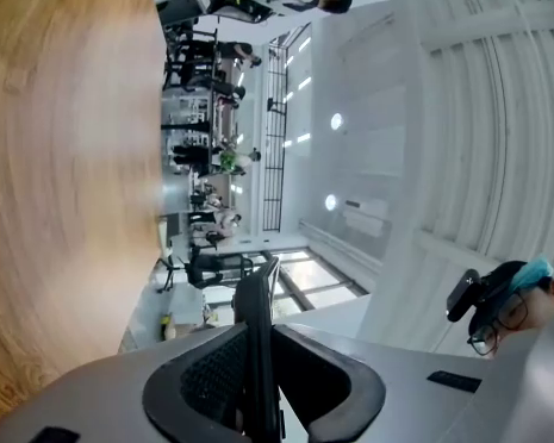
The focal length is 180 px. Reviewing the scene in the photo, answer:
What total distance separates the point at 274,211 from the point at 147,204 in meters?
6.35

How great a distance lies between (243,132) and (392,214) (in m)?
5.32

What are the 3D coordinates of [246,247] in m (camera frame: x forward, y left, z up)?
(6.052, 1.054, -0.877)

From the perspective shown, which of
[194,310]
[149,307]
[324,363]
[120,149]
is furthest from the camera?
[194,310]

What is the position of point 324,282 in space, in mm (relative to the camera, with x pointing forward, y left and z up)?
(4824, -1352, -1693)

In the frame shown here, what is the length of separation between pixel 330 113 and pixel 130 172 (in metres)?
6.79

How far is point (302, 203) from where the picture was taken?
23.352ft

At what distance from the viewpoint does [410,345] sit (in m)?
1.58

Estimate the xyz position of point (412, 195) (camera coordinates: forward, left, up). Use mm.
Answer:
(1510, -1273, 255)

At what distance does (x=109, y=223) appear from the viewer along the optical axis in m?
0.29

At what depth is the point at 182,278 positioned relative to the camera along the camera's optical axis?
9.853 feet

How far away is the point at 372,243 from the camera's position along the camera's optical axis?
489.1cm

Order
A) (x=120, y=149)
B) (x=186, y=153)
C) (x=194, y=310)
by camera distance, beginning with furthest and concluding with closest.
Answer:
(x=186, y=153) > (x=194, y=310) > (x=120, y=149)

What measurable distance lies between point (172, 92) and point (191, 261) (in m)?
3.09

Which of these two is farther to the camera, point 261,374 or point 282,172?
point 282,172

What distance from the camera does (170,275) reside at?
2031mm

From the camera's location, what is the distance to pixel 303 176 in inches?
270.45

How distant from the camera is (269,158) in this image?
6412 mm

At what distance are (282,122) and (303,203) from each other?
3.13m

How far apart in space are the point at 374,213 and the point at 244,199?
168.13 inches

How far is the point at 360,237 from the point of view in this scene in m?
5.29

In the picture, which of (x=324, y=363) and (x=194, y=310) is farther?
(x=194, y=310)
